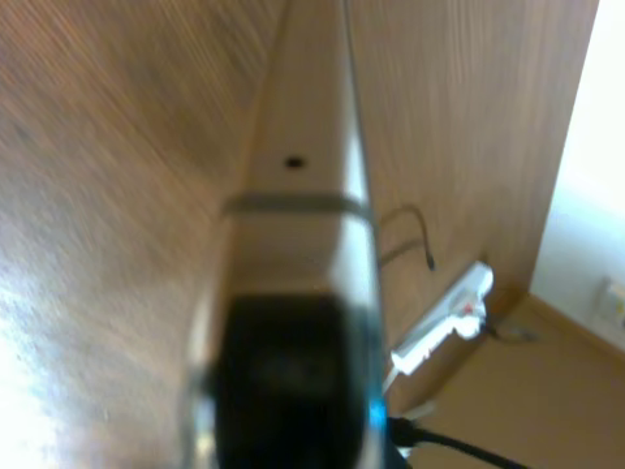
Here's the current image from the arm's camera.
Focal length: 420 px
From the look of it, the point at (95, 313) is 10.2 inches from the camera.
The point at (422, 339) and the point at (95, 313) sit about 19.0 inches from each other.
Measured from the camera, the point at (152, 349) is 12.1 inches away.
The point at (475, 61) is at a depth of 14.8 inches.
The real-world distance between the point at (475, 61) and the point at (379, 203) is approximately 6.0 inches.
